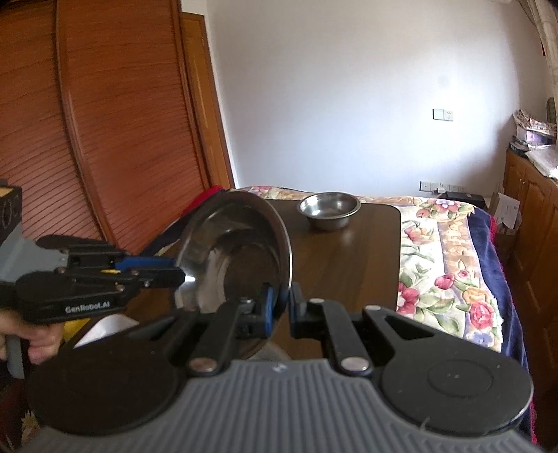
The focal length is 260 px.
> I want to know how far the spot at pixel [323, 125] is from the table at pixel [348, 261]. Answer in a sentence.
In the real scene, the spot at pixel [323, 125] and the table at pixel [348, 261] are separated by 1680 millimeters, point to point.
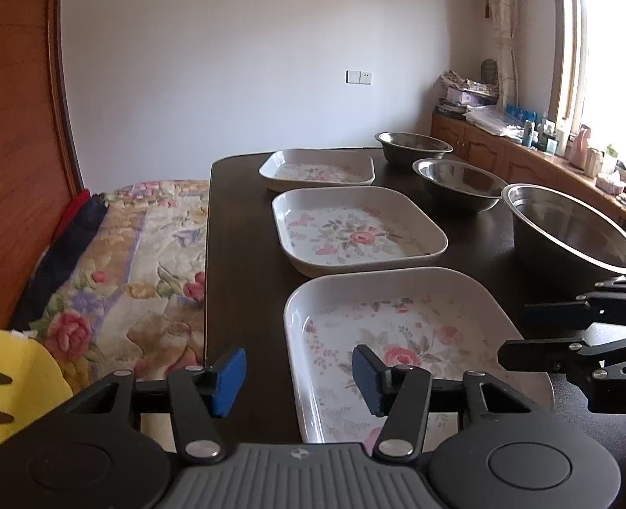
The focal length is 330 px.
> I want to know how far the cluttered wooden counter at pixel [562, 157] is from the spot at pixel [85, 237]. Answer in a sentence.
In the real scene, the cluttered wooden counter at pixel [562, 157] and the spot at pixel [85, 237] are separated by 2052 millimeters, point to point.
